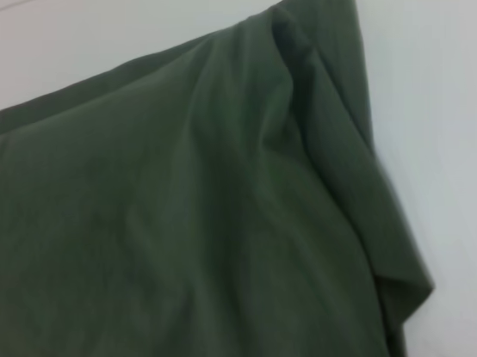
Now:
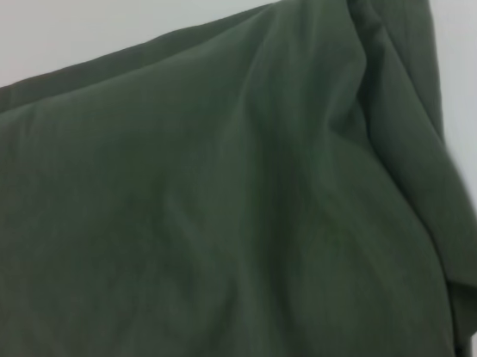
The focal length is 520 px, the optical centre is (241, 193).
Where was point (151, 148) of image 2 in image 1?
[113, 170]
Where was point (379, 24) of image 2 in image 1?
[309, 47]
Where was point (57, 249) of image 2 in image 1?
[29, 269]
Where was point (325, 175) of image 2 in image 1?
[266, 187]
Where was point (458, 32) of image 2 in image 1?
[383, 49]
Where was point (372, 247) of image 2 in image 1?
[308, 251]
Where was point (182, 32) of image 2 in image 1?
[140, 60]
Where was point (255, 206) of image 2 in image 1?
[206, 219]
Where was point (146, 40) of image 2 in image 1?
[108, 69]
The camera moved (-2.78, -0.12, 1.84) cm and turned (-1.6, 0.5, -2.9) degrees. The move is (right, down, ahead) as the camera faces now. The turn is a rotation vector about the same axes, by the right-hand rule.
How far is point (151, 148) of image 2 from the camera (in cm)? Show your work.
Match in image 1: (113, 170)
Lens distortion: small
With the camera's turn undone = (113, 170) rotated by (1.6, -0.5, 2.9) degrees = (110, 149)
Disparity in x = 110 - 151 = -41 px
Pixels from centre = 110 - 241 = -131 px
Depth = (focal length × move right - pixels from centre × move ahead) / disparity = (520 × (-2.78) - (-131) × 1.84) / (-41) = (-1445.6 - (-241.04)) / (-41) = -1204.56 / (-41) = 29.4 cm
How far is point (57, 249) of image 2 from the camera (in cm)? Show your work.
Match in image 1: (29, 269)
Lens distortion: small
With the camera's turn undone = (29, 269) rotated by (1.6, -0.5, 2.9) degrees = (21, 244)
Disparity in x = 21 - 57 = -36 px
Pixels from centre = 21 - 241 = -220 px
Depth = (focal length × move right - pixels from centre × move ahead) / disparity = (520 × (-2.78) - (-220) × 1.84) / (-36) = (-1445.6 - (-404.8)) / (-36) = -1040.8 / (-36) = 28.9 cm
